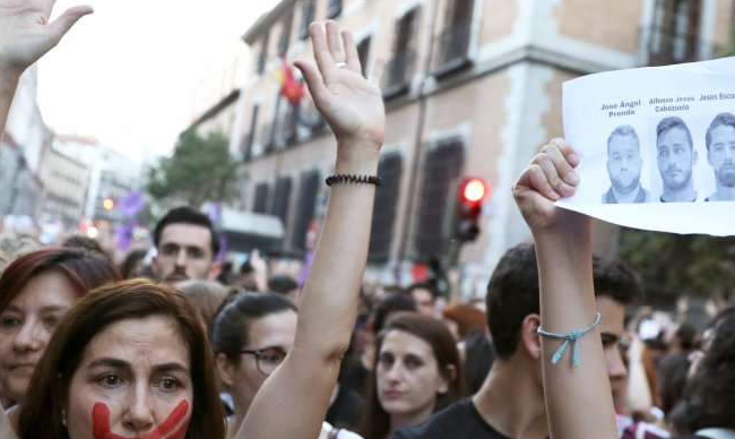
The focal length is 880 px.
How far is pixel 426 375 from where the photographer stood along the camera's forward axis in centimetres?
382

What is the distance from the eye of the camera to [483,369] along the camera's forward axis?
432 centimetres

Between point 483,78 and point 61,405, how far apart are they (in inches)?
604

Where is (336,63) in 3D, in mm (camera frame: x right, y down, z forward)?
(-71, -356, 2038)

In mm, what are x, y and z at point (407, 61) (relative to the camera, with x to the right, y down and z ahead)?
(904, -3516, 19771)

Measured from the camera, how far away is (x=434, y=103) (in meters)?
18.4

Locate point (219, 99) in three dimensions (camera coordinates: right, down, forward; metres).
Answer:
(-7.47, -6.09, 45.21)

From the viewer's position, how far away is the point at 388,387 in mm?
3753

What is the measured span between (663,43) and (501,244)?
517 cm

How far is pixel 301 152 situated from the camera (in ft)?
88.0

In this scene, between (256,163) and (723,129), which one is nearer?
(723,129)

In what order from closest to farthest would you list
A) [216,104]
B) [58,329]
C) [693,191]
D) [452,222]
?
[693,191]
[58,329]
[452,222]
[216,104]

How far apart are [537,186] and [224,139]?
3140 cm

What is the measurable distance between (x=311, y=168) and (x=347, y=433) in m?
22.8

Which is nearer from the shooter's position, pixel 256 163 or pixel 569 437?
pixel 569 437

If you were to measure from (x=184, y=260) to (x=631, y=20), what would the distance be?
1324 cm

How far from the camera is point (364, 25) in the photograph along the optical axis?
22.7 meters

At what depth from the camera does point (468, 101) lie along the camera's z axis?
56.0 feet

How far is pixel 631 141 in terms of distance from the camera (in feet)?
5.67

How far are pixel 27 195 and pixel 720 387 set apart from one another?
2526 inches

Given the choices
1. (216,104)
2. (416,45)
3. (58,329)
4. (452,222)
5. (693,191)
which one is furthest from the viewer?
(216,104)

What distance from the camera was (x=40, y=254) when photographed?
2619 millimetres

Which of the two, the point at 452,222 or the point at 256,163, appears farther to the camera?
the point at 256,163
